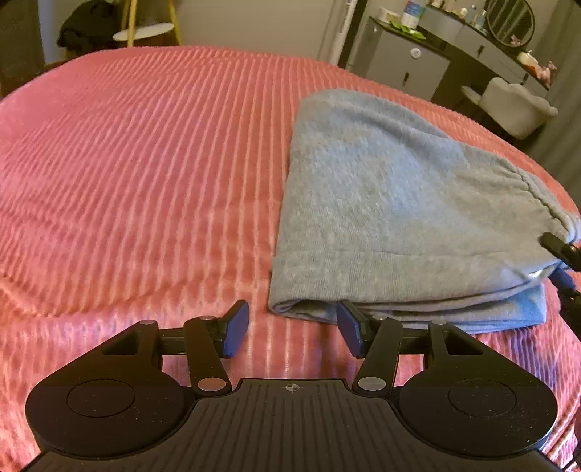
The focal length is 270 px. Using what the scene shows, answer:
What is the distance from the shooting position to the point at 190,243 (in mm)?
203

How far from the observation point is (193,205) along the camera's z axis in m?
0.222

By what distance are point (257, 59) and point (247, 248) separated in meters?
0.391

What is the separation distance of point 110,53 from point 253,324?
0.628 meters

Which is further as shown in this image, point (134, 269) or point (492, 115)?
point (492, 115)

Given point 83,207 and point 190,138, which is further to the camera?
point 190,138

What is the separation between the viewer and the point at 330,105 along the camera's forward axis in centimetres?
30.0

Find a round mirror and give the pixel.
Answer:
(508, 17)

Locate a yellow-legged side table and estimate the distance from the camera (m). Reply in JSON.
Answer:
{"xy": [145, 31], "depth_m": 1.113}

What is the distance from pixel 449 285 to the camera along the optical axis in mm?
182

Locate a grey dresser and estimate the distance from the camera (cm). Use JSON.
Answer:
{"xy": [406, 65], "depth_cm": 117.0}

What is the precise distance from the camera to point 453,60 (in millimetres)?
1121

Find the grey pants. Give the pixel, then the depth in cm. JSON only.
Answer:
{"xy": [399, 218], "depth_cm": 23.3}

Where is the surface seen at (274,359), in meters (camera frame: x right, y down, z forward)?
(-0.014, 0.081, 0.169)

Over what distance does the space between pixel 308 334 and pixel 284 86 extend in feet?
1.163

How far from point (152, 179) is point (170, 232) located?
0.066 m

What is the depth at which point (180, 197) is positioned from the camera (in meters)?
0.224

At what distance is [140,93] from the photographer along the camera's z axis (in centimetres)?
30.5

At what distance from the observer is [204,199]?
22.9cm

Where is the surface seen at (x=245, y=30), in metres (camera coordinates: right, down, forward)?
(-0.321, -1.341, 1.345)

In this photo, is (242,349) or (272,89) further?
(272,89)

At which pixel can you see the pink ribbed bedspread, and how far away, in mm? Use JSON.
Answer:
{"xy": [145, 163], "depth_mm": 237}

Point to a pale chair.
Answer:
(515, 105)
